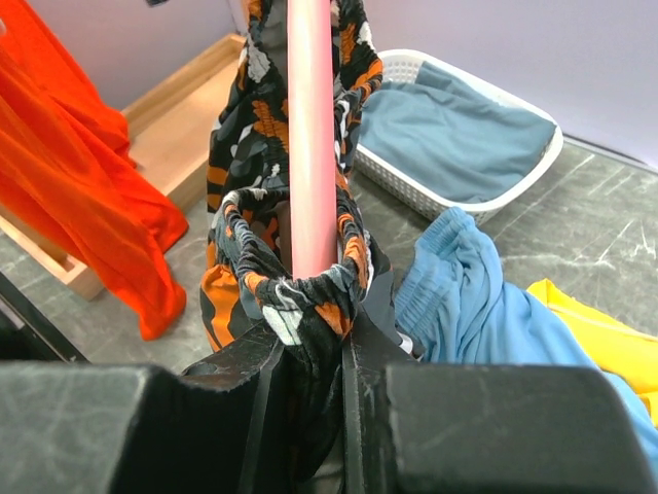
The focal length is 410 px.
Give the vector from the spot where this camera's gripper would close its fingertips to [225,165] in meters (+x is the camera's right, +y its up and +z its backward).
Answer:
(-0.068, 0.071, -0.114)

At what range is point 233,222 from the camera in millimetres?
129

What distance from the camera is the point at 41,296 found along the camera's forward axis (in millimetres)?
590

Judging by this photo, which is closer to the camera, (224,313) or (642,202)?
(224,313)

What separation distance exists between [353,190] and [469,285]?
290 millimetres

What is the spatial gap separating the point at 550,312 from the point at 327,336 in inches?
14.64

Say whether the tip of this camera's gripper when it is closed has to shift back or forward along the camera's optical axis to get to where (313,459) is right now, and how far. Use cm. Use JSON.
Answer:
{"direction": "back", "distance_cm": 5.0}

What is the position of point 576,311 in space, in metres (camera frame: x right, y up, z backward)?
(0.257, -0.071, -0.431)

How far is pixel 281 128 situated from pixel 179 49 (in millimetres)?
787

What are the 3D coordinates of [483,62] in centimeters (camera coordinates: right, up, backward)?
(24.9, 31.1, -68.2)

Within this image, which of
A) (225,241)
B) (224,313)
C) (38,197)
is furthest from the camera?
(38,197)

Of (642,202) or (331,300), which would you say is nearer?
(331,300)

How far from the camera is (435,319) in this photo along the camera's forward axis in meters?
0.400

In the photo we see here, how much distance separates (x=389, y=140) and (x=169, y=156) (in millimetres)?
393

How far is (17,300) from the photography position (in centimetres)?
59.0

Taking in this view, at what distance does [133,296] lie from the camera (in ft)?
1.610

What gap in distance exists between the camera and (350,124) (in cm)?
17.2

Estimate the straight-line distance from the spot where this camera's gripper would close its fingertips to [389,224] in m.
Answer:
0.470

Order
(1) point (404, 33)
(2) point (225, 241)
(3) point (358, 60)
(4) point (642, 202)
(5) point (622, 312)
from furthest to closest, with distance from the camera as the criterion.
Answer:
(1) point (404, 33)
(4) point (642, 202)
(5) point (622, 312)
(3) point (358, 60)
(2) point (225, 241)

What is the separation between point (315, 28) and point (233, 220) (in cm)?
6.2

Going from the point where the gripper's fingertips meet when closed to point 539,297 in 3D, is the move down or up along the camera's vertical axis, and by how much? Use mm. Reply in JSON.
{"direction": "down", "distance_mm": 38}

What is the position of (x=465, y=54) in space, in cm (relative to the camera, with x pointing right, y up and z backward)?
(22.0, 32.9, -69.1)

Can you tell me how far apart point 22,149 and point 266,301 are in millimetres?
382

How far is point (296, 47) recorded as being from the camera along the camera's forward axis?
0.115 metres

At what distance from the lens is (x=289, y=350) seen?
0.093m

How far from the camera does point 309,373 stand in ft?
0.313

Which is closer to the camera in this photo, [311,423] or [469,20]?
[311,423]
